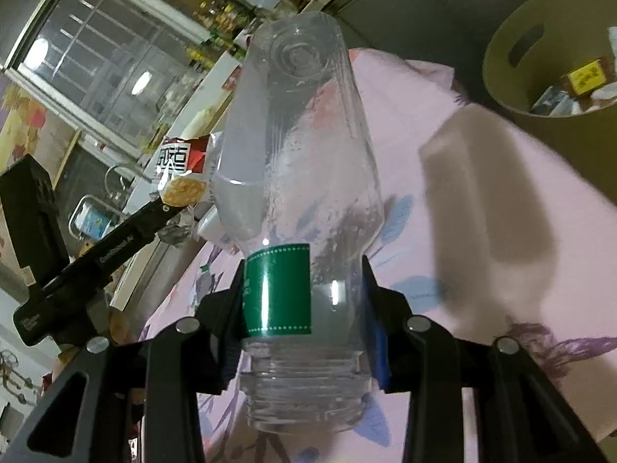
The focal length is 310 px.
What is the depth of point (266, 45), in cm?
14.4
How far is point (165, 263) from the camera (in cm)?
90.4
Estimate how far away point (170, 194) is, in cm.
21.3
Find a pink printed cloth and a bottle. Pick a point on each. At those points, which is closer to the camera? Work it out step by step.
Pink printed cloth: pixel (496, 241), depth ≈ 14.9 cm
Bottle: pixel (294, 181), depth ≈ 10.4 cm
Comparison: 10.4 < 14.9
Closer: bottle
